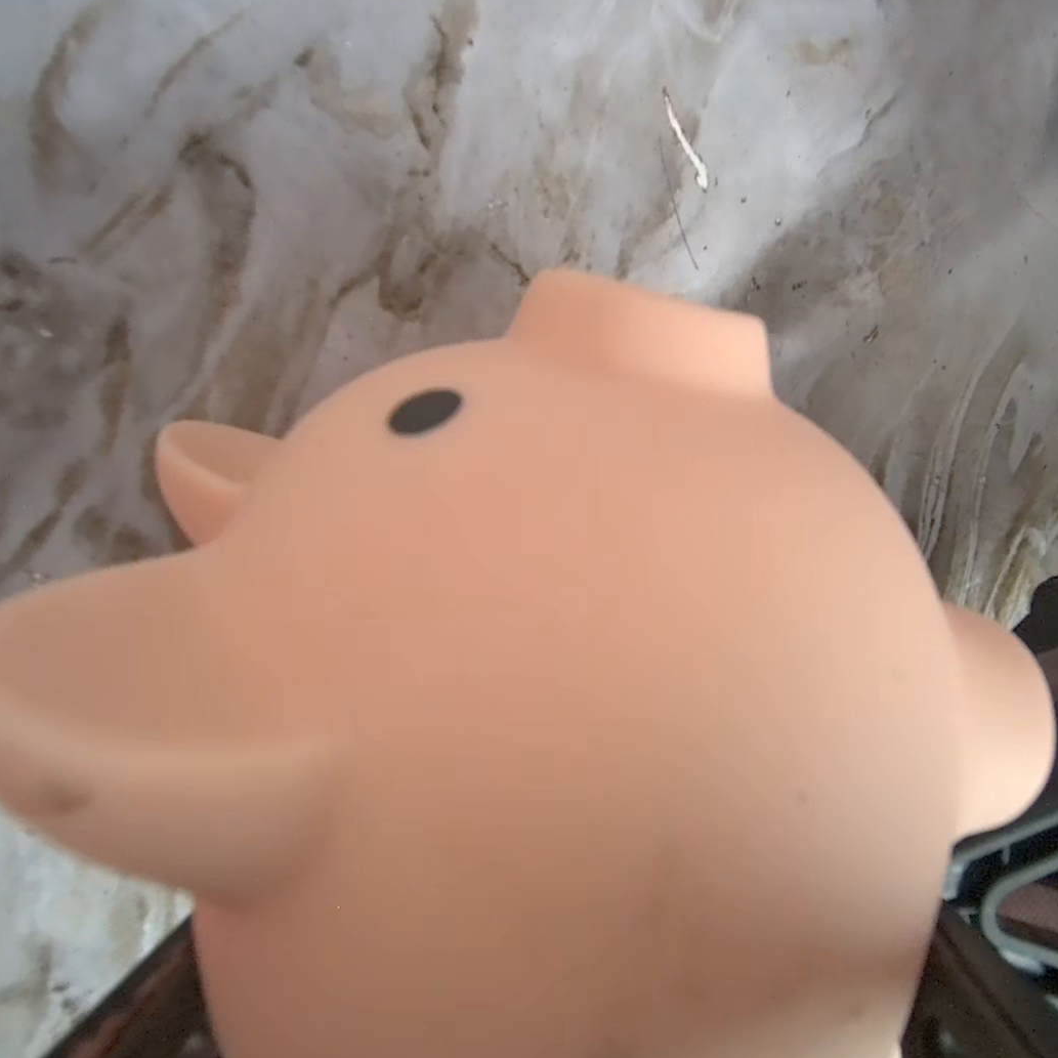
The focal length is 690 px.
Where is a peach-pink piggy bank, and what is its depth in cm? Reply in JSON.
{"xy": [480, 732], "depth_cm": 5.6}
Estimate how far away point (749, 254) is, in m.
0.156
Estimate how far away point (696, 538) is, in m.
0.062
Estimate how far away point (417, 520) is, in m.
0.060
